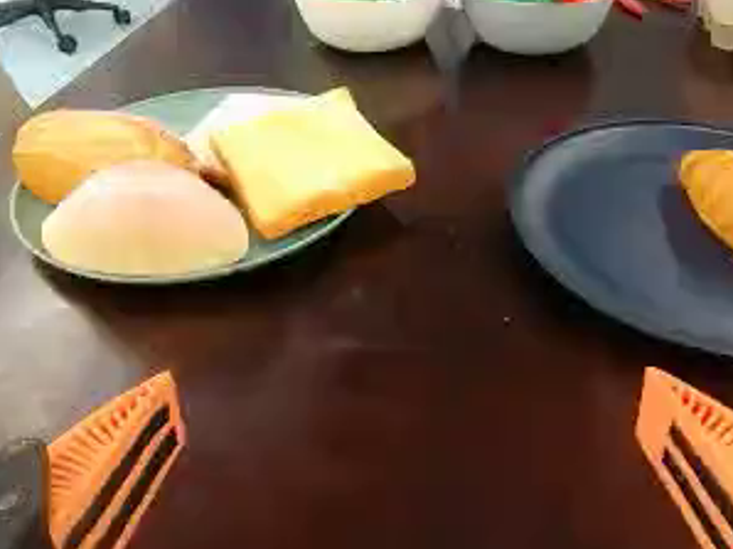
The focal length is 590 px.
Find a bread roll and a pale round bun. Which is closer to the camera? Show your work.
Bread roll: pixel (97, 146), depth ≈ 38.1 cm
Pale round bun: pixel (146, 220), depth ≈ 32.7 cm
Depths: 32.7 < 38.1
Closer to the camera: pale round bun
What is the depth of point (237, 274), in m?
0.370
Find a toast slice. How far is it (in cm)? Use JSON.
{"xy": [308, 163], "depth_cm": 39.5}
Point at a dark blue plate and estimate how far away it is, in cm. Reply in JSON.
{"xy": [584, 257], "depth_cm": 37.1}
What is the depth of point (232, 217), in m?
0.354
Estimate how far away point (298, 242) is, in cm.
36.2
